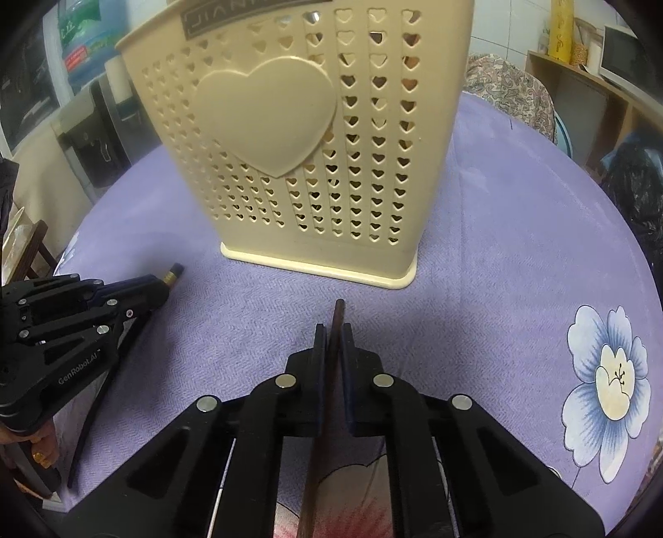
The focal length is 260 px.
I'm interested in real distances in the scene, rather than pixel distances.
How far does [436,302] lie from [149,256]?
219mm

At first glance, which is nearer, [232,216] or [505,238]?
[232,216]

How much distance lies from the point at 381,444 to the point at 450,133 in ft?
0.424

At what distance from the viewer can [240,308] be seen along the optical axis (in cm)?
14.3

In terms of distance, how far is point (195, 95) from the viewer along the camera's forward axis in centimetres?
7.0

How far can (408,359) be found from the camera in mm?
117

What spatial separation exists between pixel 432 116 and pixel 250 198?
9.0 centimetres

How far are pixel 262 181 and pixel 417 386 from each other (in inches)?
4.71

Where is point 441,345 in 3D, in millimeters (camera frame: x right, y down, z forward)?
(57, 41, 120)

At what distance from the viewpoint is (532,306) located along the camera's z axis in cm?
12.4

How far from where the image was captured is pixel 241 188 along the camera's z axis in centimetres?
11.5

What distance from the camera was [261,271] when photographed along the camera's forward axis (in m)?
0.158

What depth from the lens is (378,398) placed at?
72 mm

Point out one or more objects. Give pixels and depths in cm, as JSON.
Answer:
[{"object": "brown chopstick", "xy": [338, 319], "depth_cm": 13.3}]

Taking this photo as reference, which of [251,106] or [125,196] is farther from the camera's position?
[125,196]

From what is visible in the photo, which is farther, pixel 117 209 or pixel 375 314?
pixel 117 209

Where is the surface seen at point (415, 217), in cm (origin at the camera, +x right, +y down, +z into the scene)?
(3.5, -2.1, 10.1)

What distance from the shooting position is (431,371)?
112mm
